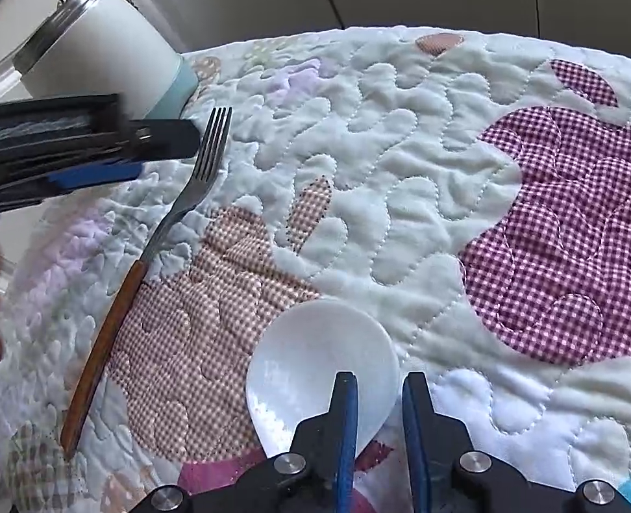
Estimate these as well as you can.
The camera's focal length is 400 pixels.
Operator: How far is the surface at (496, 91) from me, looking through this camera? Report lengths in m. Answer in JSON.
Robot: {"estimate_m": 0.157}
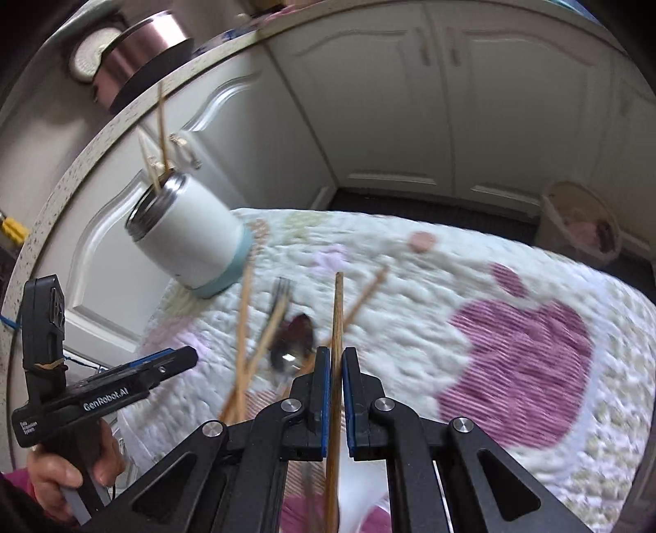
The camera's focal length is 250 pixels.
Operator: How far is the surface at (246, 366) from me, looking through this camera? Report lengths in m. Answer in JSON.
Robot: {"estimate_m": 0.208}
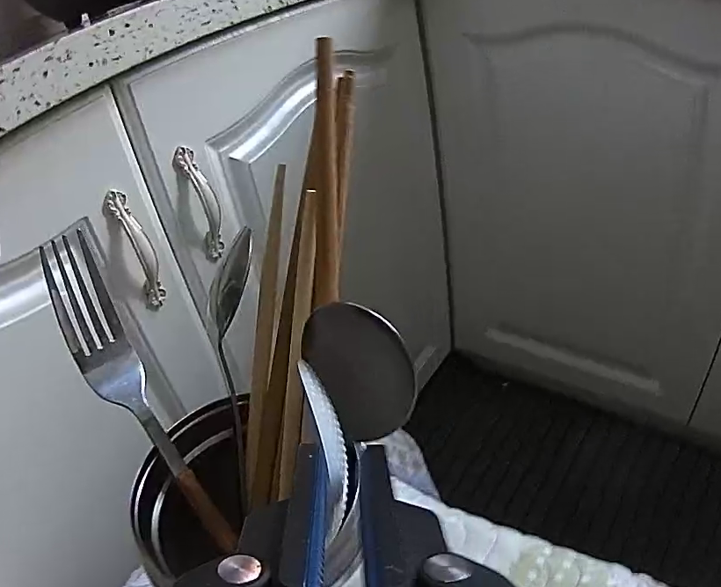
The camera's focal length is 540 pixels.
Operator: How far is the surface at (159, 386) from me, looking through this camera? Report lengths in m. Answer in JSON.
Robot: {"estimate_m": 0.457}
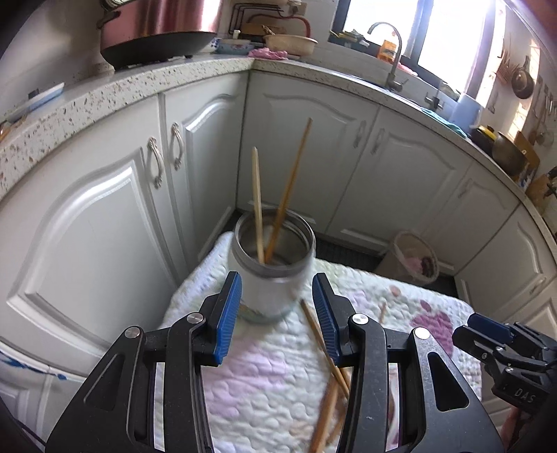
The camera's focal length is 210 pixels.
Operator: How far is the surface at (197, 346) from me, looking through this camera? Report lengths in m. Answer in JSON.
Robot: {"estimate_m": 0.069}
